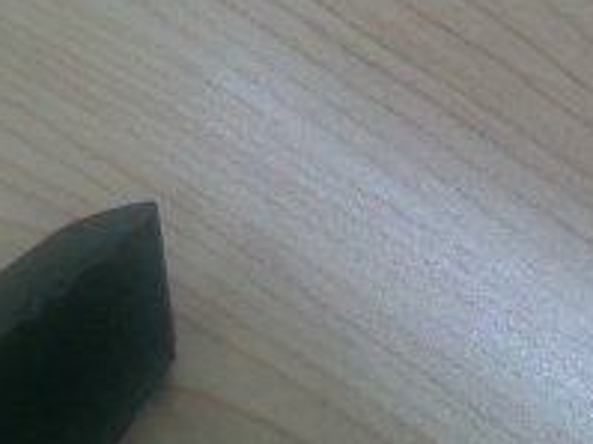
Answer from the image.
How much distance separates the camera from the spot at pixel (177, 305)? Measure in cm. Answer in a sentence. Looking through the camera, the spot at pixel (177, 305) is about 10.6 centimeters away.
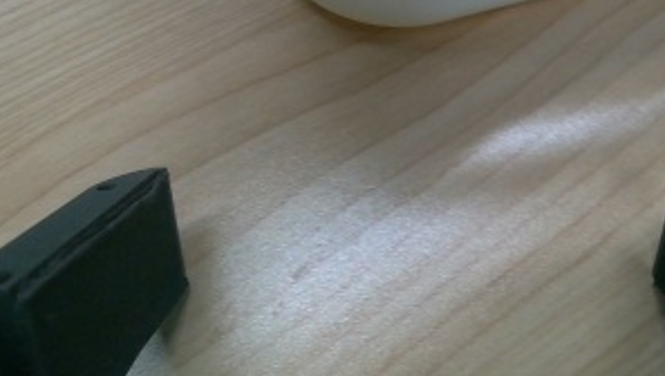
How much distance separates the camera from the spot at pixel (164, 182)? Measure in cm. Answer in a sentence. Looking through the camera, the spot at pixel (164, 182) is about 8.2 centimeters away.
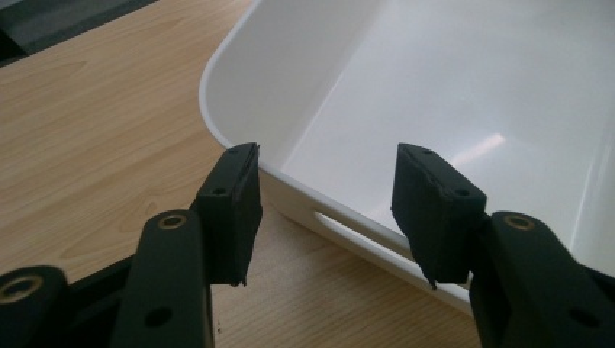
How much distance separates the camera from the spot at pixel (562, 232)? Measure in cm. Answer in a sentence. Looking through the camera, the spot at pixel (562, 232) is about 17.8 centimeters away.
